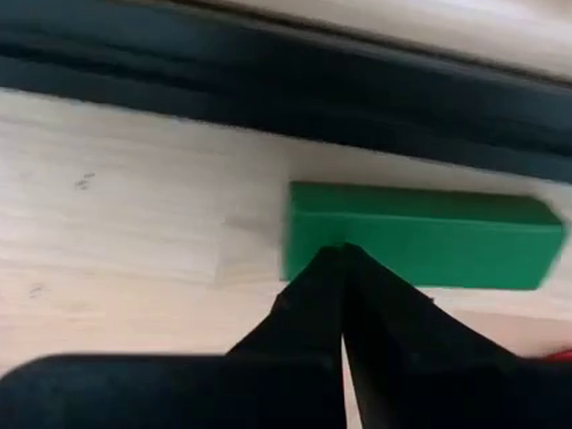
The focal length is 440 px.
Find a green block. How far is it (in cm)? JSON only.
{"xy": [453, 239], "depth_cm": 11.5}
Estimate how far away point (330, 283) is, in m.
0.082
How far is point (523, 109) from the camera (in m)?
0.089
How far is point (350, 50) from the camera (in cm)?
8.0
